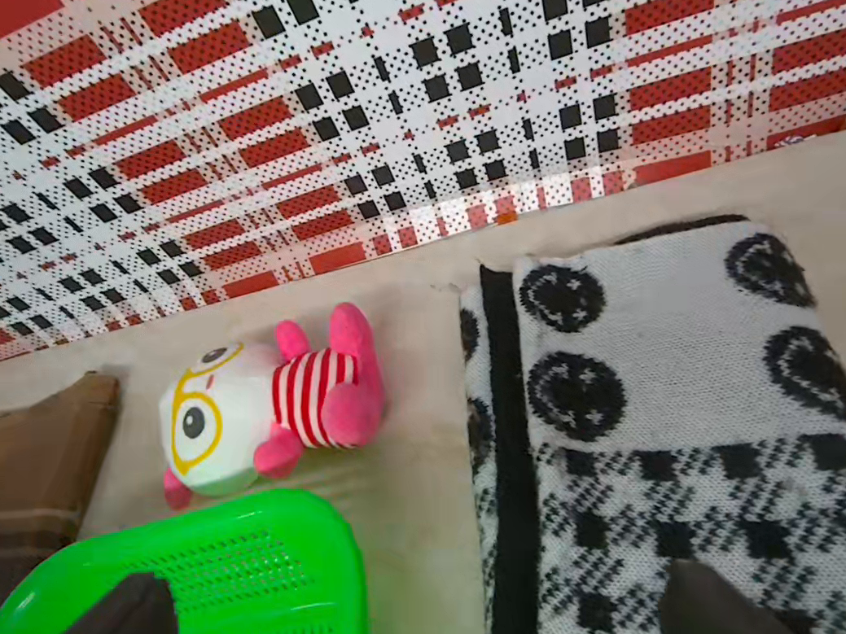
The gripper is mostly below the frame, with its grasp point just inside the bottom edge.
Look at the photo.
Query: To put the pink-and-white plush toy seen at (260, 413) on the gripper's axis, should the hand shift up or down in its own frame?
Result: down
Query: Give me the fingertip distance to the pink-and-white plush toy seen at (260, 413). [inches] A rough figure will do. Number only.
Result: 14
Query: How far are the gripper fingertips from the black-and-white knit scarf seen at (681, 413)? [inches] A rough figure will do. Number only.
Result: 12
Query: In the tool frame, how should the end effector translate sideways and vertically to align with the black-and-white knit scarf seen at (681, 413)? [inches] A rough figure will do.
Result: right by 7 / down by 5
